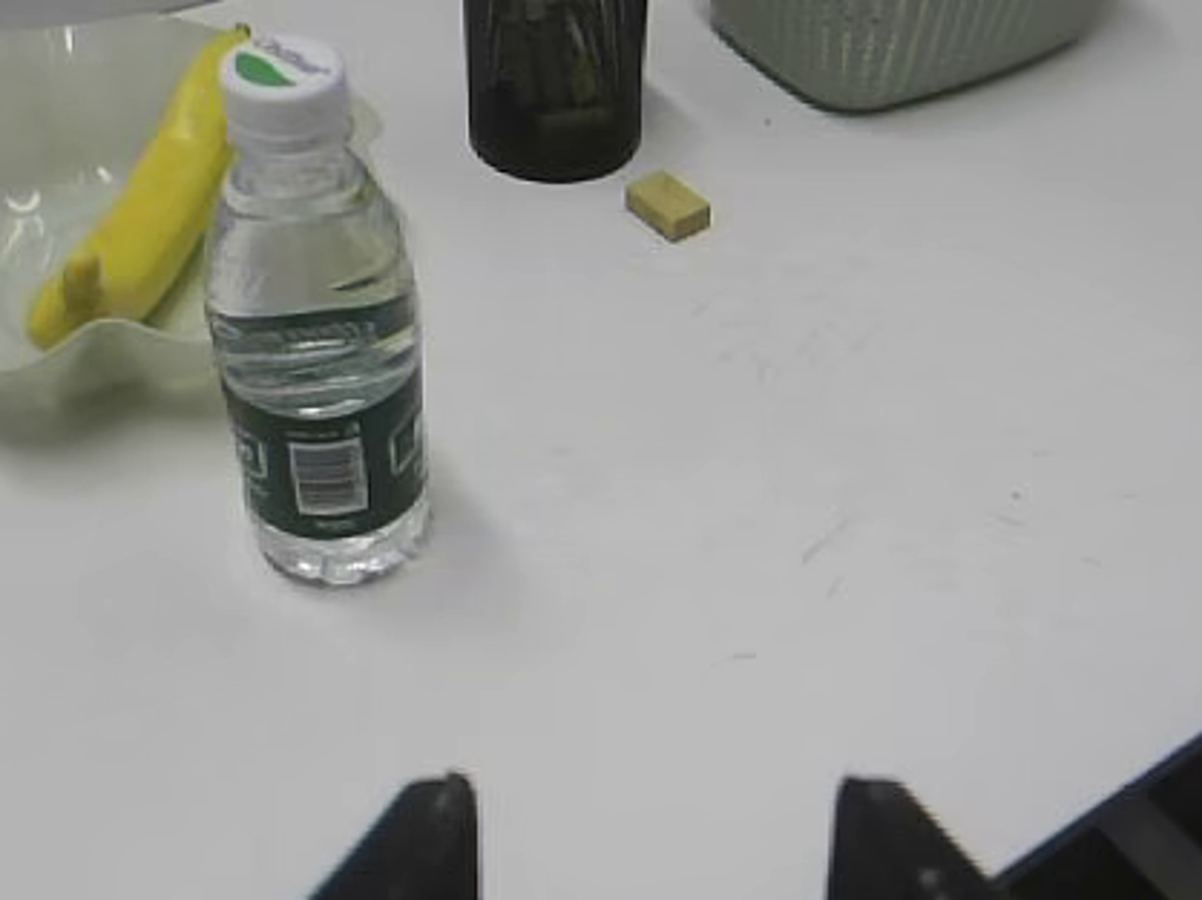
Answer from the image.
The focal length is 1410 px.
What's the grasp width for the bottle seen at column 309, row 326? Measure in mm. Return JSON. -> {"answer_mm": 56}
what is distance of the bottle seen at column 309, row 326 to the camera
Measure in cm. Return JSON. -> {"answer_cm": 37.8}
